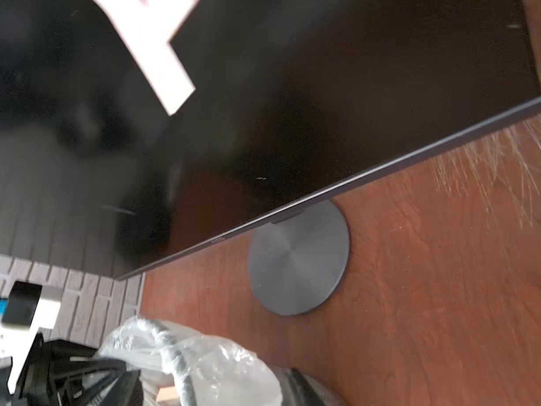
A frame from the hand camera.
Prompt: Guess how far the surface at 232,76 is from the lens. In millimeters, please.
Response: 176 mm

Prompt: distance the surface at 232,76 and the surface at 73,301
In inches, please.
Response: 32.1 in

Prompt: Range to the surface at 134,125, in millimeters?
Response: 201 mm

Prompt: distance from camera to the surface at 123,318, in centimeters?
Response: 80.7 cm

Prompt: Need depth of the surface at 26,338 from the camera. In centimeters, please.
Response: 22.9 cm

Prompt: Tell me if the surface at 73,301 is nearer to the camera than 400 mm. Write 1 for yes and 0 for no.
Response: 0

